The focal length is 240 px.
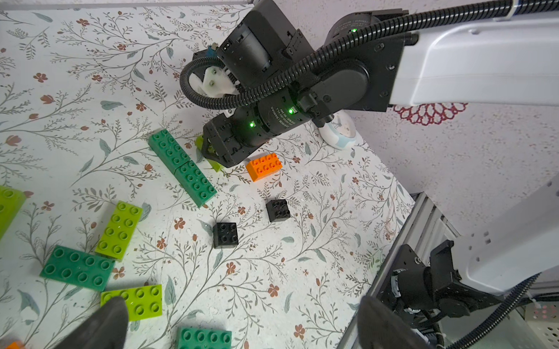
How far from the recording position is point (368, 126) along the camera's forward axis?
75.6 centimetres

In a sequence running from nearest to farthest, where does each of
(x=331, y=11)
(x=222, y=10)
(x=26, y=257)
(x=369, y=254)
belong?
(x=26, y=257) < (x=369, y=254) < (x=222, y=10) < (x=331, y=11)

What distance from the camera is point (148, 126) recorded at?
1.230 ft

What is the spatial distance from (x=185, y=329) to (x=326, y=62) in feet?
1.015

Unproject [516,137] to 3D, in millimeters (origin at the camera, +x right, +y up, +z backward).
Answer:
(491, 74, -584)

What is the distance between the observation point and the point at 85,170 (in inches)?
11.67

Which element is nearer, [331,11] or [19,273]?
[19,273]

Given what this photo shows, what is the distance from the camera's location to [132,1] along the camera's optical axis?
1.646 feet

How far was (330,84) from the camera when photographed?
0.233 m

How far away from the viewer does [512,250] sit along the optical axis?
340mm

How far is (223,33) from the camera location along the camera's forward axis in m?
0.601

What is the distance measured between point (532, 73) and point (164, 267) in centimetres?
39.7

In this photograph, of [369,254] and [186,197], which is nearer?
[186,197]

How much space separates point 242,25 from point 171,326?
328 mm

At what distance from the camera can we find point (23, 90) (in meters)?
0.294

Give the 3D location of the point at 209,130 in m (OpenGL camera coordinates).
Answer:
(-0.099, 0.058, -0.321)

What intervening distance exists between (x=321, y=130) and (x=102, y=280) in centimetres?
50.6

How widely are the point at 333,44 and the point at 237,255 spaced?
29.1 cm

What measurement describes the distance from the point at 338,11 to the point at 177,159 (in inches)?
23.67

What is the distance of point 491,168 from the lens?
0.631 meters

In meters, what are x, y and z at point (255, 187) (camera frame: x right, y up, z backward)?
(-0.049, -0.021, -0.440)

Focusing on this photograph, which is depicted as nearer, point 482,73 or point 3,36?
point 482,73

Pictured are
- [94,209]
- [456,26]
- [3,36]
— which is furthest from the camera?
[3,36]
